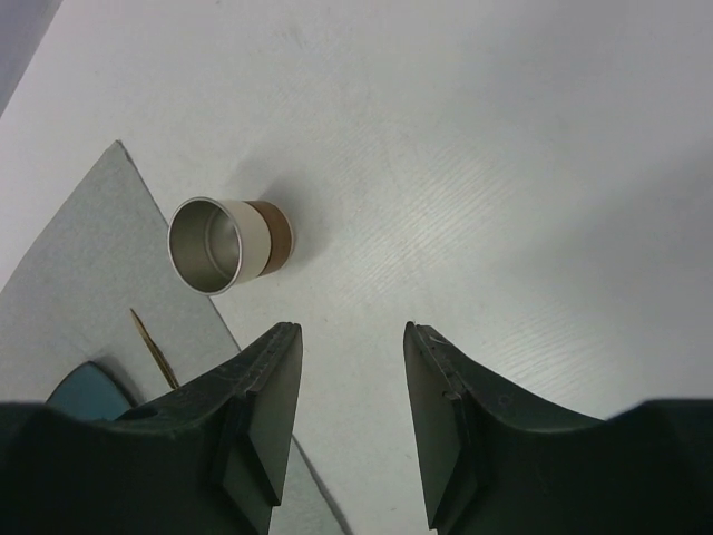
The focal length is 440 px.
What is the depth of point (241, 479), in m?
0.078
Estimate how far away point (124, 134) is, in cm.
47.5
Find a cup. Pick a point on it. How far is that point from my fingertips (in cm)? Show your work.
Where the fingertips would meet: pixel (345, 321), depth ≈ 14.9 cm
Cup: pixel (226, 244), depth ≈ 40.6 cm
Ahead = object depth − fingertip depth = 40.6 − 14.9 = 25.7 cm
Right of the fingertips ≈ -11.5 cm
Down from the fingertips ≈ -3.9 cm
Distance = √(ahead² + right² + down²) = √(25.7² + (-11.5)² + (-3.9)²) = 28.4 cm
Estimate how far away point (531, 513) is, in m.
0.054
